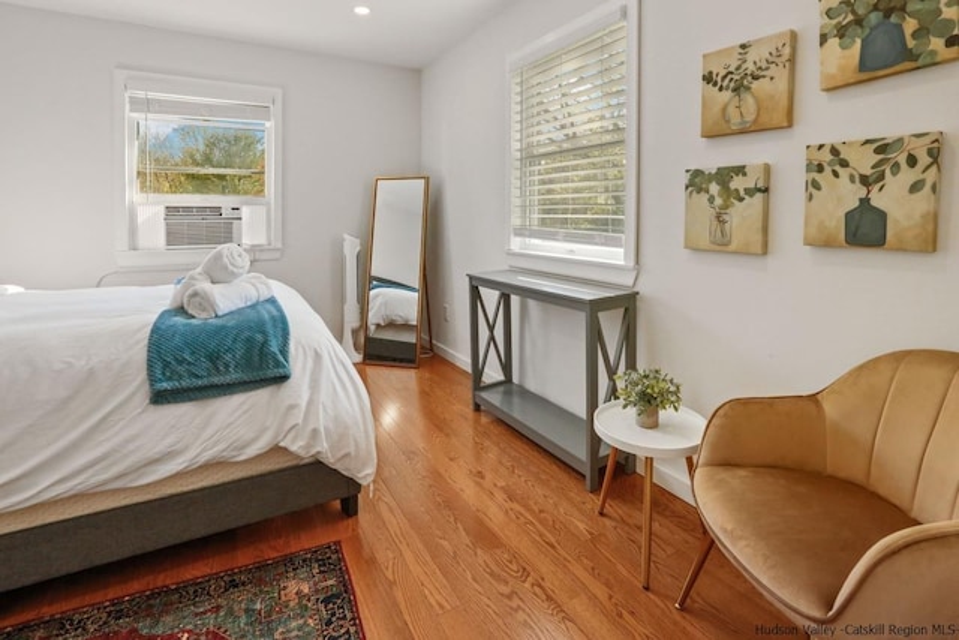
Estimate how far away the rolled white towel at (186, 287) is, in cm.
217.2
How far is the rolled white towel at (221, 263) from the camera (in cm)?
232.0
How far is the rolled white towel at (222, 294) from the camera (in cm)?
208.0
